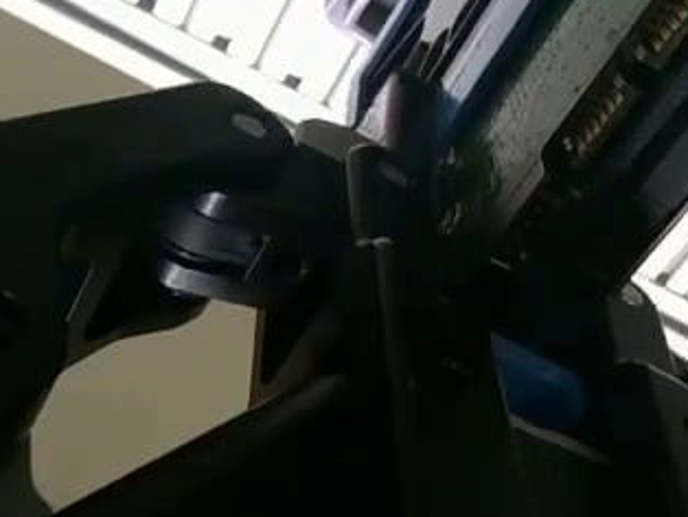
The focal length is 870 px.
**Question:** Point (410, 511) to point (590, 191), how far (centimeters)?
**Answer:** 5.6 cm

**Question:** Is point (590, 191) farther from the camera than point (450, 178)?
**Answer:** no

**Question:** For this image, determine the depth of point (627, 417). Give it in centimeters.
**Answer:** 9.9 cm

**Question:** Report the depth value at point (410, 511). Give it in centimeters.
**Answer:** 7.0 cm

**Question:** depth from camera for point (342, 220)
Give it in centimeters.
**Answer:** 11.5 cm

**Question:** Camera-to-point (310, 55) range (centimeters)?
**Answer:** 43.7 cm

